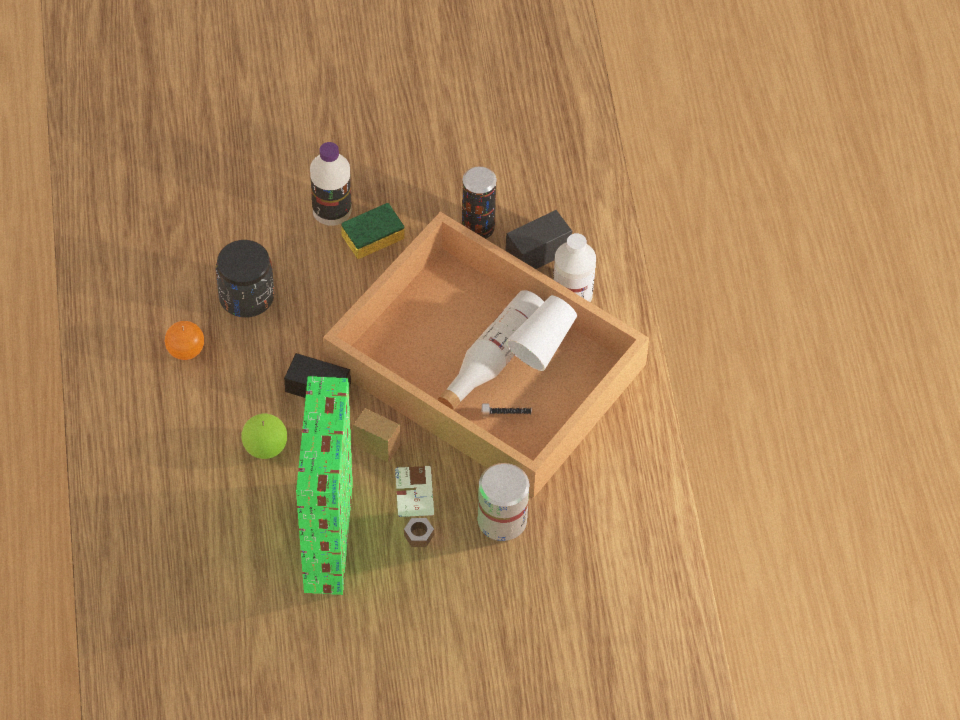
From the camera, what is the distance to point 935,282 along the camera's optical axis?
210.98 inches

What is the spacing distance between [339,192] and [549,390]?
46.6cm

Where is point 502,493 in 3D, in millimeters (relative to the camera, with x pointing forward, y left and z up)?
(3912, -33, -195)

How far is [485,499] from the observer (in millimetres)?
3911

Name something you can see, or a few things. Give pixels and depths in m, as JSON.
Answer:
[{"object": "bottle", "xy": [490, 349], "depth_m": 4.108}]

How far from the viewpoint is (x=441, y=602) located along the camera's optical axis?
3.935 meters

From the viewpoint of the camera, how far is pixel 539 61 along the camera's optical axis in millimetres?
4504

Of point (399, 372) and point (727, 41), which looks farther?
point (727, 41)

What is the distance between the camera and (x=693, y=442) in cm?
514.2

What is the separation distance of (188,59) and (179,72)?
31 mm

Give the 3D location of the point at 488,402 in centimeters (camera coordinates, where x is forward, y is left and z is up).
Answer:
(412.5, -1.3, -6.5)

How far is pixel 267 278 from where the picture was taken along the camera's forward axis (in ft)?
13.619

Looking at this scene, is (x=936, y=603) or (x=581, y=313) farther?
(x=936, y=603)

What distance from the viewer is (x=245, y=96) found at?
445.2cm

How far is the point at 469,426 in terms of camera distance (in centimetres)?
401.6

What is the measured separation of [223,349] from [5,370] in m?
1.156

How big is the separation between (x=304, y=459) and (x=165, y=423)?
0.446m

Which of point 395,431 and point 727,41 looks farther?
point 727,41
